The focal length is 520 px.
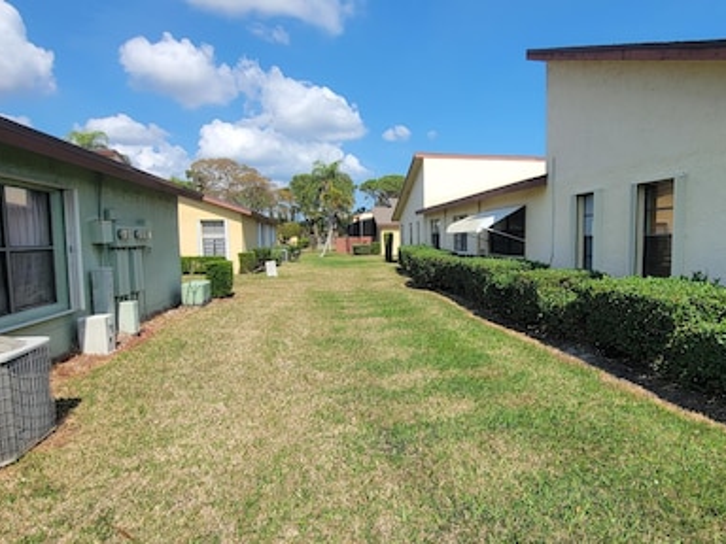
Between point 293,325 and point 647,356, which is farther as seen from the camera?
point 293,325

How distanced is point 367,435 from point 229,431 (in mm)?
1176

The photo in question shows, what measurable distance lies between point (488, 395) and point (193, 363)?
3894 mm

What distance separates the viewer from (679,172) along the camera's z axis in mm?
6435

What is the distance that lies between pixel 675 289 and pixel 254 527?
4.65 meters

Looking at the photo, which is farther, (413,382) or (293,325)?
(293,325)

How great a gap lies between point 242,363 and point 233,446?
2747 millimetres

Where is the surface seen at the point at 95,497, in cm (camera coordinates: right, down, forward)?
(-162, 140, 353)

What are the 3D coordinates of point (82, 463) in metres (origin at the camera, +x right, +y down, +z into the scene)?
(-1.95, 1.36, 4.04)

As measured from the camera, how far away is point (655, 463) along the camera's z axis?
3.27m

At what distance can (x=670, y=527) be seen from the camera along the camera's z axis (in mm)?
2572

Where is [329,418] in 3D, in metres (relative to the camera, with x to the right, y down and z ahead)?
(-0.26, 1.30, 4.69)

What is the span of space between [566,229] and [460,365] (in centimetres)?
506

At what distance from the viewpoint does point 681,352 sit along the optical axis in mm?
4581

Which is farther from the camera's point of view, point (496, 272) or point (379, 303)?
point (379, 303)

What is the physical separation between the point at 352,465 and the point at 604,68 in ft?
25.9

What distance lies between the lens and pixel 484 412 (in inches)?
177

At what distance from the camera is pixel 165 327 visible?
31.9ft

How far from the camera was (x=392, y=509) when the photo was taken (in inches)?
121

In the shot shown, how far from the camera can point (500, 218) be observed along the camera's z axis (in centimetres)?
1253

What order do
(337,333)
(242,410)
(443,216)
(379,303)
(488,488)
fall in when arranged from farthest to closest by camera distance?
(443,216), (379,303), (337,333), (242,410), (488,488)

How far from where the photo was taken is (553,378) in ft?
17.7

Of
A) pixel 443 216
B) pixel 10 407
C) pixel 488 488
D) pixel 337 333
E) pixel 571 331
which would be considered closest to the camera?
pixel 488 488
